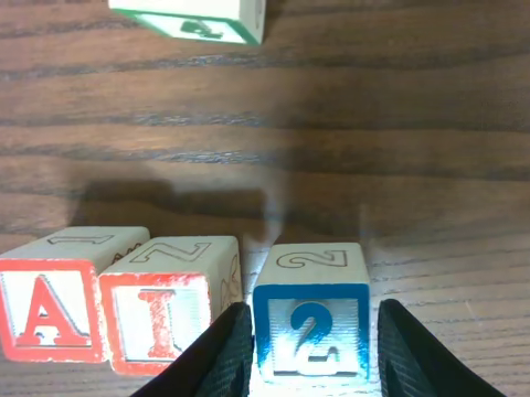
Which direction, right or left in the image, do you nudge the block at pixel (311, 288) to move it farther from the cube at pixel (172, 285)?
right

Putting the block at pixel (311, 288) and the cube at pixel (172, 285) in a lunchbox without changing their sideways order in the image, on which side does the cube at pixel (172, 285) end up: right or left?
left

